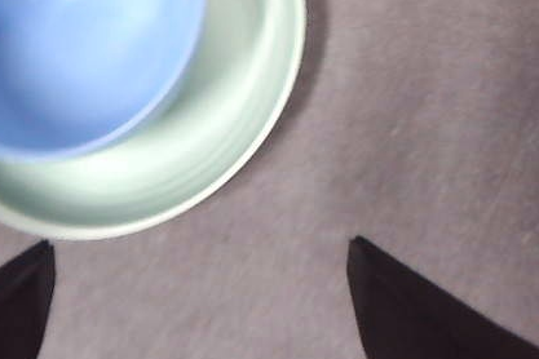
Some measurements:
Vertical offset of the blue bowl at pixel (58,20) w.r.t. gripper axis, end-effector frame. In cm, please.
0.5 centimeters up
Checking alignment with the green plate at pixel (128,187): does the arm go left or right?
left
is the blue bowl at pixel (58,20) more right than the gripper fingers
nope
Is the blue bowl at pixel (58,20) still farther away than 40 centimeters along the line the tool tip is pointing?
nope
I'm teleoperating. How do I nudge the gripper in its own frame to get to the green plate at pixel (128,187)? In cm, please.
3.7 centimeters left, 6.6 centimeters down and 15.5 centimeters forward
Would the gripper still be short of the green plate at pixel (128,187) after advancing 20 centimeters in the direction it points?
nope
